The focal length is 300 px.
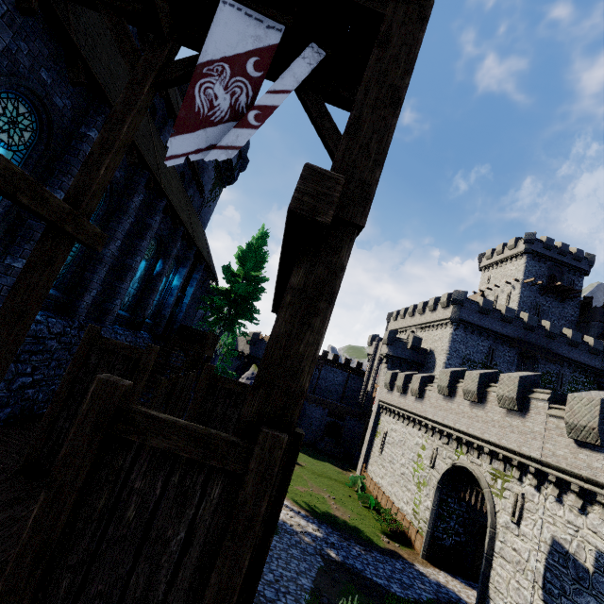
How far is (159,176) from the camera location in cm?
1240

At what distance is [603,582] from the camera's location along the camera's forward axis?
10.8 meters

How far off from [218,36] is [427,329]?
41921mm

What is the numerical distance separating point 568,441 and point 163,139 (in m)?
25.1

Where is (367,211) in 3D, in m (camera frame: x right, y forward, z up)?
(0.45, 2.09, 0.62)

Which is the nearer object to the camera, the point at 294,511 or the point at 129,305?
the point at 129,305

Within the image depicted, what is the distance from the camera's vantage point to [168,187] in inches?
544

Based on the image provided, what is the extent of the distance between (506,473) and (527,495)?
148 centimetres

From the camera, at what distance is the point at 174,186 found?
605 inches

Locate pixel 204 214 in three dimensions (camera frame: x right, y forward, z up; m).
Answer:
(-9.23, 28.53, 8.25)

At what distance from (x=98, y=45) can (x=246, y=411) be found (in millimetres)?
11415

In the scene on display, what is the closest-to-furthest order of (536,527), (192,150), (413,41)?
(413,41) → (192,150) → (536,527)

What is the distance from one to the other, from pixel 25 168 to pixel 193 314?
19.1m

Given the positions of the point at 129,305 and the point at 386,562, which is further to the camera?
the point at 386,562

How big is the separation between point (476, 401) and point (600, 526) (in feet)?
25.1

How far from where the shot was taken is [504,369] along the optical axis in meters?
36.0

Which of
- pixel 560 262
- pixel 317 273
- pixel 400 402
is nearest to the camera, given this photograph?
pixel 317 273

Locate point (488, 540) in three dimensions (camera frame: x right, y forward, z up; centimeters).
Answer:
(947, 1534, -1211)

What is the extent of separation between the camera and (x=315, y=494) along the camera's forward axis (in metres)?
23.8

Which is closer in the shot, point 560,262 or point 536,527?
point 536,527

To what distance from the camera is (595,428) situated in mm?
11750

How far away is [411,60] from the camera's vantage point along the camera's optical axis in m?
2.37

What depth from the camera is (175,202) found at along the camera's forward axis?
47.9ft
